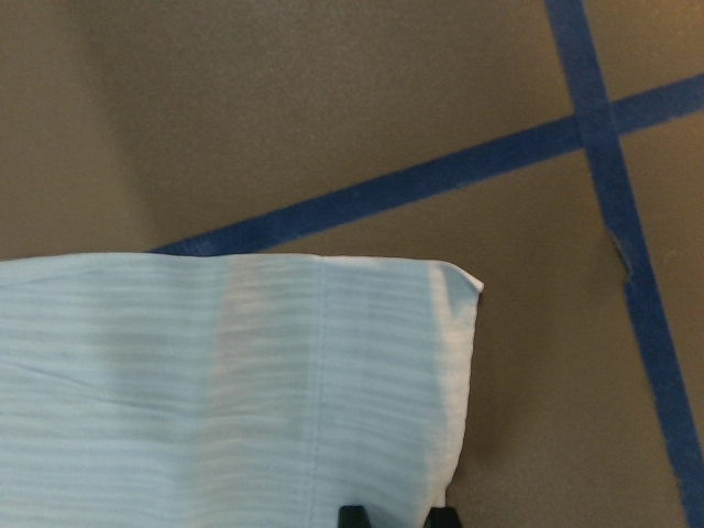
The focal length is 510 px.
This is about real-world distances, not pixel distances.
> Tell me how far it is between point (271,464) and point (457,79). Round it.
My estimate is 0.13 meters.
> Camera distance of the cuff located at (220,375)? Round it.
The depth is 0.15 meters.
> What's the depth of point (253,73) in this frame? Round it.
Around 0.15 meters.
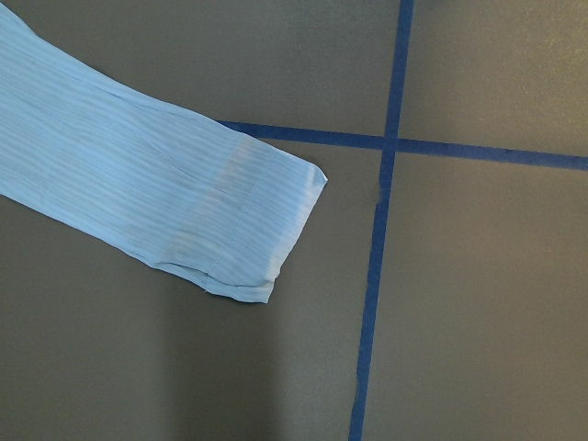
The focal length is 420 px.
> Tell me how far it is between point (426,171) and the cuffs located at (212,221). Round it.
My estimate is 0.17 meters.
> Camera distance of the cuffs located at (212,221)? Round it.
The depth is 0.33 meters.
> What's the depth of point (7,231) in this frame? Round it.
Around 0.34 meters.
